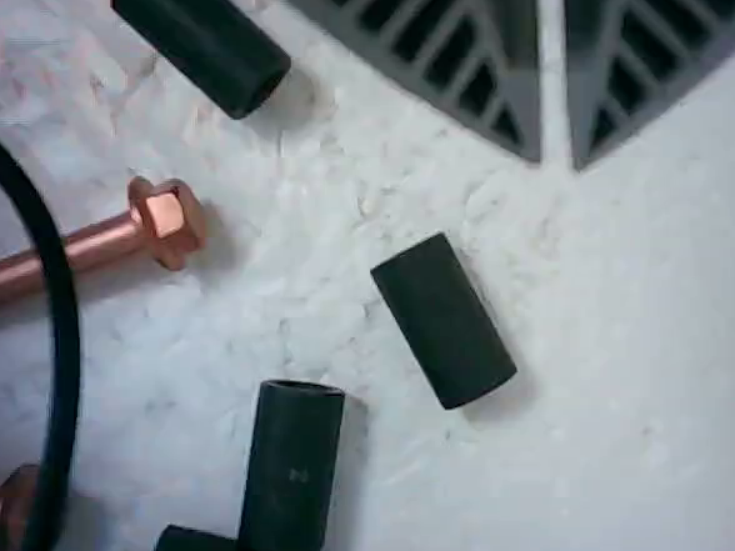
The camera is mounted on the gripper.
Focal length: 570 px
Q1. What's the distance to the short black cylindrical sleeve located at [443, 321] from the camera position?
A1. around 22.5 cm

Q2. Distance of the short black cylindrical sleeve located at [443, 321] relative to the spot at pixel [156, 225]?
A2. around 12.0 cm

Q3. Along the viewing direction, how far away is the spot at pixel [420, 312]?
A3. around 22.5 cm

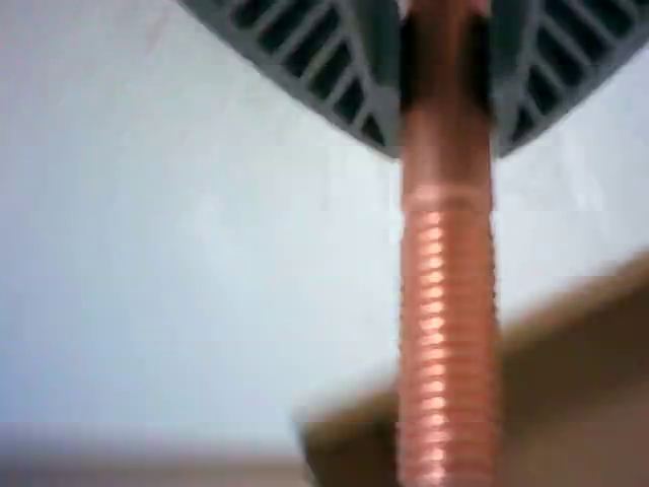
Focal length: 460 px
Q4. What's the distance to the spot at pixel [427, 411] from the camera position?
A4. around 8.0 cm

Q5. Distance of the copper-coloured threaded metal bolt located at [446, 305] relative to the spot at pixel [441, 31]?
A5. around 4.9 cm

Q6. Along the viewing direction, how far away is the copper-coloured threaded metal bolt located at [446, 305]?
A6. around 8.0 cm

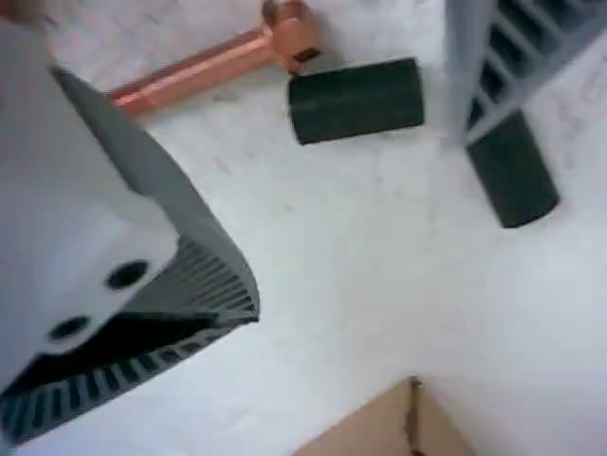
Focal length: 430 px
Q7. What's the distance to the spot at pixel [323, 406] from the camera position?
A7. around 22.2 cm

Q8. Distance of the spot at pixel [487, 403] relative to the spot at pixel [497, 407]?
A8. around 0.6 cm

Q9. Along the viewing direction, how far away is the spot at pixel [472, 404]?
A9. around 23.0 cm

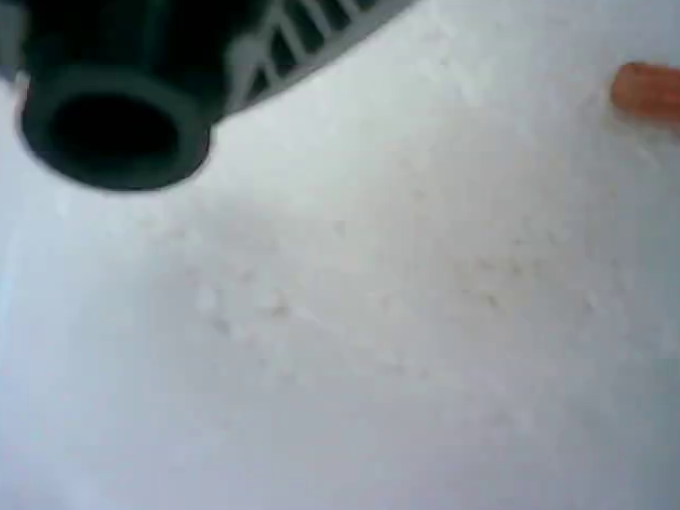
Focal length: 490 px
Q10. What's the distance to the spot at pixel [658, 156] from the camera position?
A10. around 15.6 cm

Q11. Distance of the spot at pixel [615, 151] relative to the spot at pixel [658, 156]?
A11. around 1.3 cm

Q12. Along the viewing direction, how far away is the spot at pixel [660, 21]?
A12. around 14.6 cm

